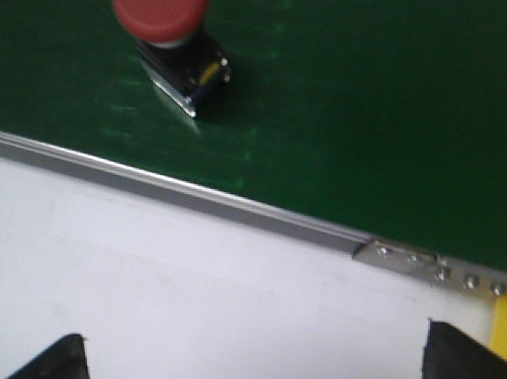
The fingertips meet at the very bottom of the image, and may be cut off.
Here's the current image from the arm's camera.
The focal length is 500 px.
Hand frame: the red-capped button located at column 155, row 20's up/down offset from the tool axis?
7.9 cm up.
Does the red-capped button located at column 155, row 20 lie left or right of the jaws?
Left.
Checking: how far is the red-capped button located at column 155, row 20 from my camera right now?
Approx. 19.7 cm.
